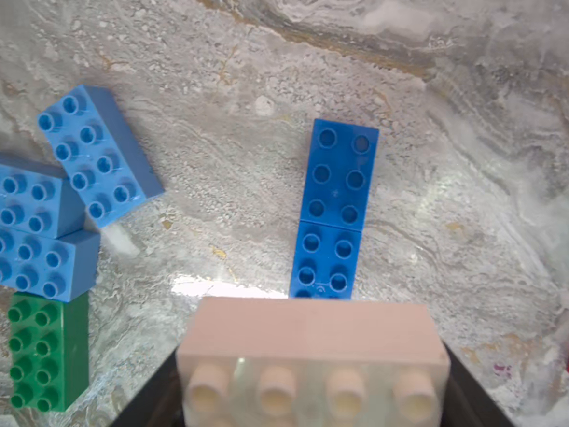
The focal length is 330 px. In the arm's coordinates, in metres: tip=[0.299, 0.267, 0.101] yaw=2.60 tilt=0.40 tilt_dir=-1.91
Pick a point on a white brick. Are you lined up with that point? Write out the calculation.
White brick: at (312, 368)
Going straight down, the gripper lands at: (309, 355)
Error right in the picture ≈ 0.002 m
Error up in the picture ≈ 0.014 m (as if seen from straight overhead; perspective puts the point's pixel below the landing spot)
Picture right, in the arm's axes = (cos(yaw), sin(yaw)) = (cos(2.60), sin(2.60)) = (-0.857, 0.516)
Picture up, in the arm's axes = (-sin(yaw), cos(yaw)) = (-0.516, -0.857)
Move = error right × picture right + error up × picture up = 0.002 × (-0.857, 0.516) + 0.014 × (-0.516, -0.857) = (-0.009, -0.011) m
Target = tip + move = (0.299, 0.267) + (-0.009, -0.011) = (0.290, 0.256) m
Distance to move = √((-0.009)² + (-0.011)²) = 0.014 m
Lined up (within 0.02 m)? 0.014 < 0.02, so yes
